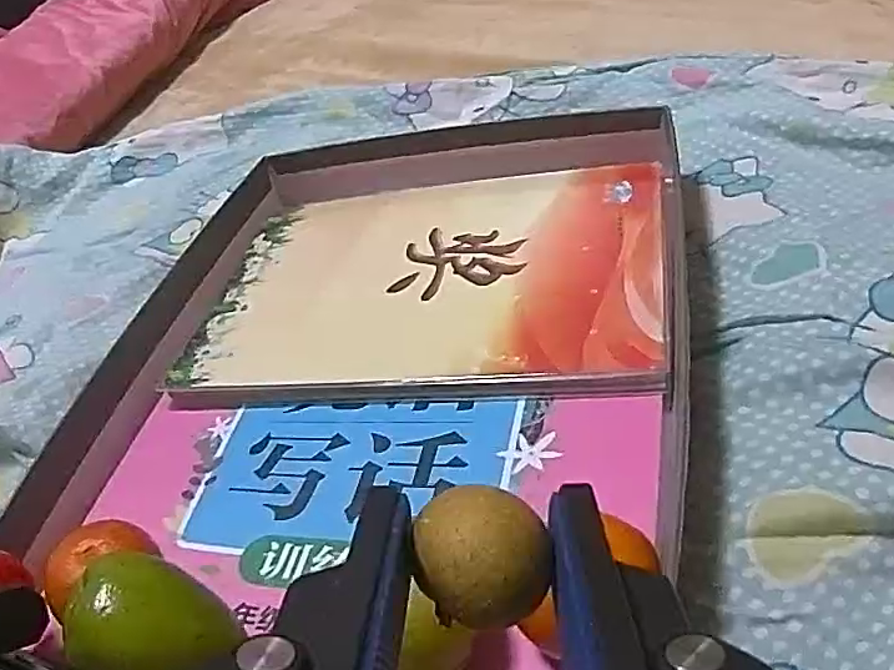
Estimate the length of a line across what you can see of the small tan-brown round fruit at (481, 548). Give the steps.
Physical size ≈ 2.2 cm
Edge pixels: (481, 485), (481, 629)
Apparent size = 629 - 485 = 144 px
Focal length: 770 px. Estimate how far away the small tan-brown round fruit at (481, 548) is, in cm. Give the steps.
Distance = focal length * physical size / apparent size = 770 * 2.2 / 144 = 11.8 cm
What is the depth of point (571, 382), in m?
0.257
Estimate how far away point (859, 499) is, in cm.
18.9
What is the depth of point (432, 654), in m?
0.166
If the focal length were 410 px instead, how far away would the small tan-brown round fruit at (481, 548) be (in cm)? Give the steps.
Distance = focal length * physical size / apparent size = 410 * 2.2 / 144 = 6.3 cm
